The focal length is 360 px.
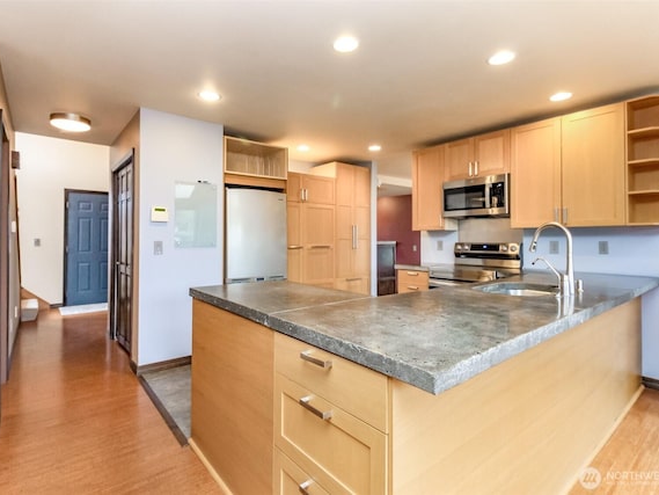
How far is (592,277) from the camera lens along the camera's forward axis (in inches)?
113

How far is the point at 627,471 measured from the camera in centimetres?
188

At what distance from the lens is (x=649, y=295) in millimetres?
2948

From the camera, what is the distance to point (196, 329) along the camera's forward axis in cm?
194

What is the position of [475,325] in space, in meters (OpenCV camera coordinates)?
(0.48, 0.26, 1.22)

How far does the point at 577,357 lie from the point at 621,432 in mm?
983

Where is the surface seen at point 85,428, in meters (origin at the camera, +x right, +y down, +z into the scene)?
(-1.53, 1.13, 2.18)

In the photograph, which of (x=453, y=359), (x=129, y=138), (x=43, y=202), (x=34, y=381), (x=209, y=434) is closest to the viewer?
(x=453, y=359)

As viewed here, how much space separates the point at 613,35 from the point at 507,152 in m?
1.46

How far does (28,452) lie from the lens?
191cm

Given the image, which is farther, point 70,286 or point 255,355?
point 70,286

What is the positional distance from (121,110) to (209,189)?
3.22 ft

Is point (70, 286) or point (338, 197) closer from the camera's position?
point (338, 197)

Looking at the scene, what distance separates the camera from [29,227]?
216 inches

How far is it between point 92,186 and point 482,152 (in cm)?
606

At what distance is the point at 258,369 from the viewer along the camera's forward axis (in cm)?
141

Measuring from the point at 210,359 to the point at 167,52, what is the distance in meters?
1.80

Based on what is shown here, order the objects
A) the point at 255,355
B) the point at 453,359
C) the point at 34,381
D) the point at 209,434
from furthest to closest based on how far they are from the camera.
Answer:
the point at 34,381 > the point at 209,434 > the point at 255,355 > the point at 453,359

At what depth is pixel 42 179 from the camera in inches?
219

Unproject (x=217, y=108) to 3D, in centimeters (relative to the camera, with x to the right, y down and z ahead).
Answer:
(-97, -119, 304)

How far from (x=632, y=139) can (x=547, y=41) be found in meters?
1.40

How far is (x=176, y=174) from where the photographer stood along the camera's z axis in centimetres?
322

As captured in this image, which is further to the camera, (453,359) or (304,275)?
(304,275)
